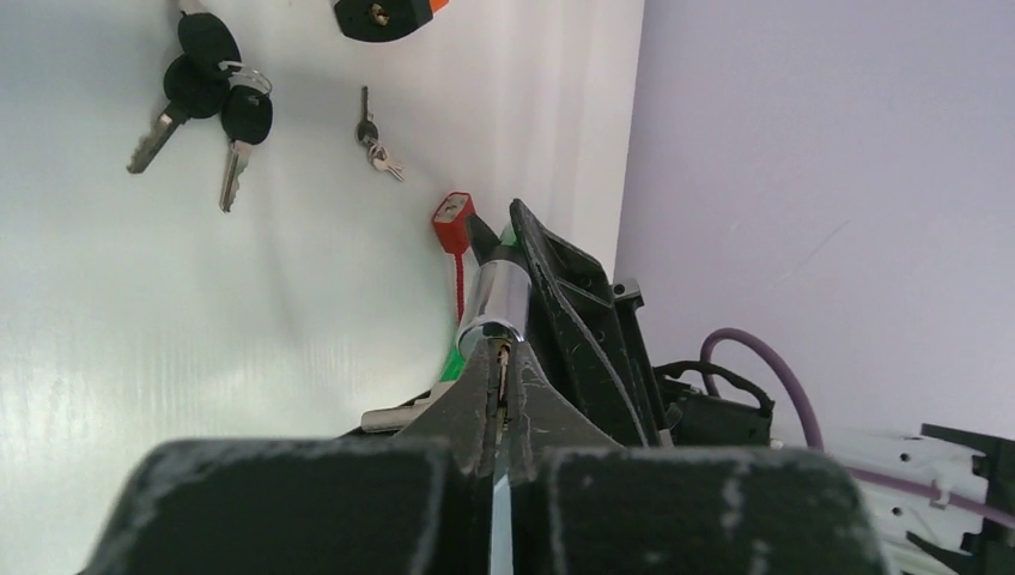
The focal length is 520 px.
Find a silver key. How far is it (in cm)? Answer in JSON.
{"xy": [241, 149], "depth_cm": 22.1}
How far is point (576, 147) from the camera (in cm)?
58.4
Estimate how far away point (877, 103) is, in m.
0.661
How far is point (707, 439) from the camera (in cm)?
28.5
